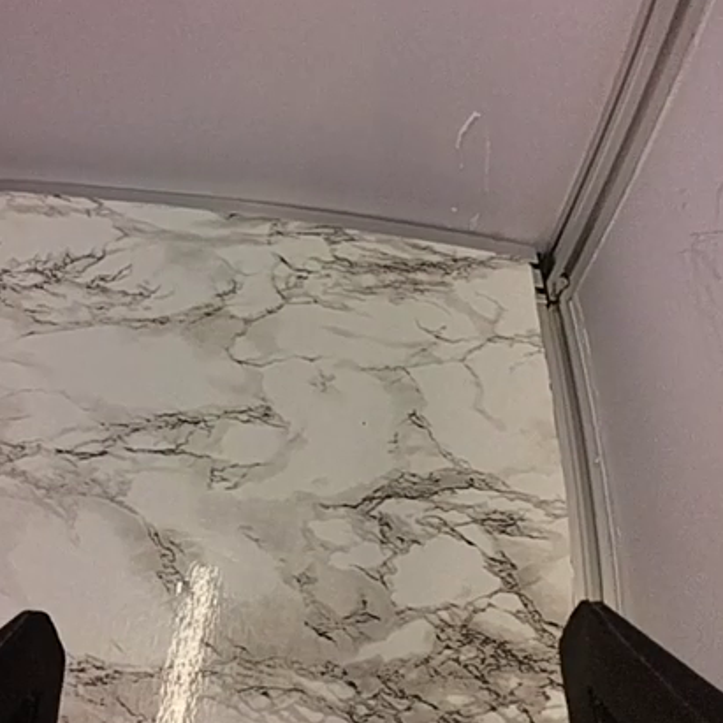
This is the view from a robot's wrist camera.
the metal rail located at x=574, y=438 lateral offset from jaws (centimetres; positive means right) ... 17
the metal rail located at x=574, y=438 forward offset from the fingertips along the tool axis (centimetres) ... 24
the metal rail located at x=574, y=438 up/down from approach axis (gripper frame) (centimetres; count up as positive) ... -12
